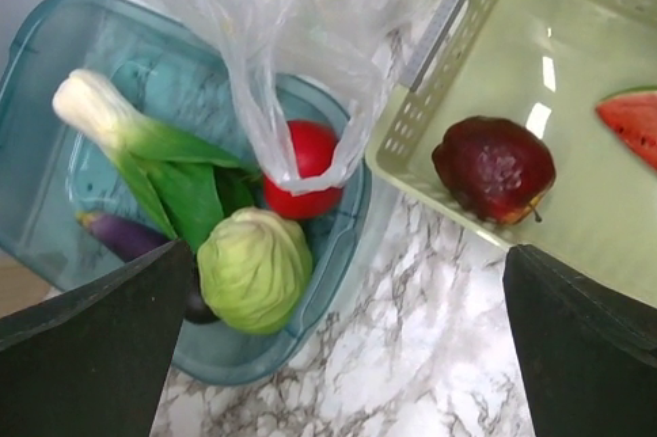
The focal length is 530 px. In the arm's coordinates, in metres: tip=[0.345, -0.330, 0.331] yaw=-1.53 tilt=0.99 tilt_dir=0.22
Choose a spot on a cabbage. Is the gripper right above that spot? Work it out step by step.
Cabbage: pixel (254, 269)
Where the gripper would land: (466, 247)
Error right in the picture ≈ -0.144 m
Error up in the picture ≈ -0.015 m
Picture right, in the arm's axes = (cos(yaw), sin(yaw)) = (cos(-1.53), sin(-1.53)) = (0.041, -0.999)
Picture up, in the arm's axes = (-sin(yaw), cos(yaw)) = (0.999, 0.041)
Move = error right × picture right + error up × picture up = -0.144 × (0.041, -0.999) + (-0.015) × (0.999, 0.041) = (-0.021, 0.143) m
Goal = tip + move = (0.345, -0.330) + (-0.021, 0.143) = (0.324, -0.187) m
Distance to move = √((-0.021)² + 0.143²) = 0.145 m
Lined up (within 0.02 m)? 0.145 ≥ 0.02, so no
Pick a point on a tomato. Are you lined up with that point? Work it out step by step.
Tomato: pixel (312, 163)
Where the gripper would land: (466, 247)
Error right in the picture ≈ -0.107 m
Error up in the picture ≈ 0.064 m
Picture right, in the arm's axes = (cos(yaw), sin(yaw)) = (cos(-1.53), sin(-1.53)) = (0.041, -0.999)
Picture up, in the arm's axes = (-sin(yaw), cos(yaw)) = (0.999, 0.041)
Move = error right × picture right + error up × picture up = -0.107 × (0.041, -0.999) + 0.064 × (0.999, 0.041) = (0.060, 0.110) m
Goal = tip + move = (0.345, -0.330) + (0.060, 0.110) = (0.405, -0.220) m
Distance to move = √(0.060² + 0.110²) = 0.125 m
Lined up (within 0.02 m)? 0.125 ≥ 0.02, so no
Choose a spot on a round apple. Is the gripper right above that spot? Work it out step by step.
Round apple: pixel (492, 170)
Where the gripper would land: (466, 247)
Error right in the picture ≈ 0.027 m
Error up in the picture ≈ 0.054 m
Picture right, in the arm's axes = (cos(yaw), sin(yaw)) = (cos(-1.53), sin(-1.53)) = (0.041, -0.999)
Picture up, in the arm's axes = (-sin(yaw), cos(yaw)) = (0.999, 0.041)
Move = error right × picture right + error up × picture up = 0.027 × (0.041, -0.999) + 0.054 × (0.999, 0.041) = (0.055, -0.025) m
Goal = tip + move = (0.345, -0.330) + (0.055, -0.025) = (0.400, -0.355) m
Distance to move = √(0.055² + (-0.025)²) = 0.060 m
Lined up (within 0.02 m)? 0.060 ≥ 0.02, so no
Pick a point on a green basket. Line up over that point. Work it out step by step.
Green basket: pixel (478, 3)
Where the gripper would land: (466, 247)
Error right in the picture ≈ 0.020 m
Error up in the picture ≈ 0.187 m
Picture right, in the arm's axes = (cos(yaw), sin(yaw)) = (cos(-1.53), sin(-1.53)) = (0.041, -0.999)
Picture up, in the arm's axes = (-sin(yaw), cos(yaw)) = (0.999, 0.041)
Move = error right × picture right + error up × picture up = 0.020 × (0.041, -0.999) + 0.187 × (0.999, 0.041) = (0.188, -0.012) m
Goal = tip + move = (0.345, -0.330) + (0.188, -0.012) = (0.533, -0.342) m
Distance to move = √(0.188² + (-0.012)²) = 0.188 m
Already lined up (within 0.02 m)? 0.188 ≥ 0.02, so no
